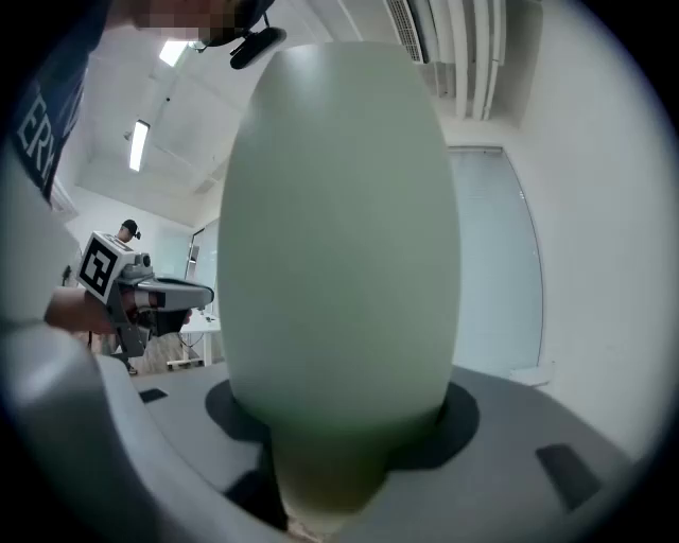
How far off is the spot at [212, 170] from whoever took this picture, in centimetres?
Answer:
That's 235.8 centimetres.
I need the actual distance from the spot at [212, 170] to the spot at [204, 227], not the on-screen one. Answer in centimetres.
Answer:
roughly 116.3 centimetres
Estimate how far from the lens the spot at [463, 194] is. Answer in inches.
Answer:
I'd say 34.2 inches.
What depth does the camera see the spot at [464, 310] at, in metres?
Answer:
0.761 metres, roughly.
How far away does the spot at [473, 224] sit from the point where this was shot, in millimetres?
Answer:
Roughly 814 millimetres from the viewpoint.
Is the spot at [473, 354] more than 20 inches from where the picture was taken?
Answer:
Yes.
